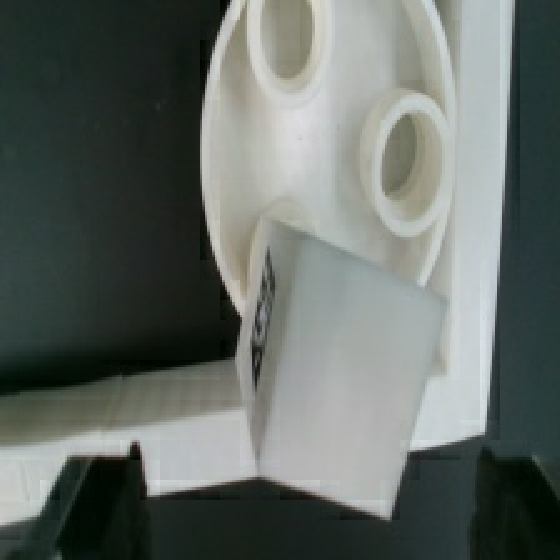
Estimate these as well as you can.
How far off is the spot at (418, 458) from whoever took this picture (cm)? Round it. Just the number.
22
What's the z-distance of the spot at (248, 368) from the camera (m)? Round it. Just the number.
0.13
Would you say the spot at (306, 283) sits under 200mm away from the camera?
Yes.
